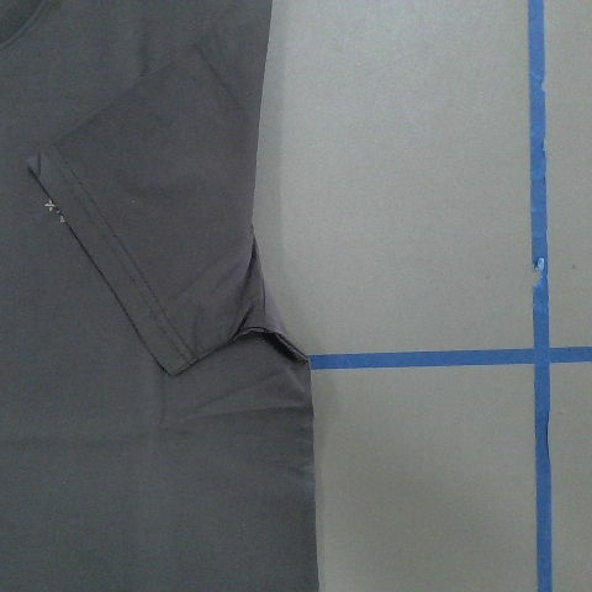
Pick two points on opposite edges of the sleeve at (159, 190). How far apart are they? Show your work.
True size ≈ 19.8 cm
Opposite edges: (148, 74), (178, 372)
Size in pixels = sqrt((178 - 148)^2 + (372 - 74)^2) = 300 px
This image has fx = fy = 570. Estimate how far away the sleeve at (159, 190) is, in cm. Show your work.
Distance from the camera = focal length * true size / size in pixels = 570 * 19.8 / 300 = 37.6 cm
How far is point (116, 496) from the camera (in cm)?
38.5
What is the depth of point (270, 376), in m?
0.38
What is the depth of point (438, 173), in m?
0.37
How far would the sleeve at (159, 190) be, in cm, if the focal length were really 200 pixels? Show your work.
Distance from the camera = focal length * true size / size in pixels = 200 * 19.8 / 300 = 13.2 cm
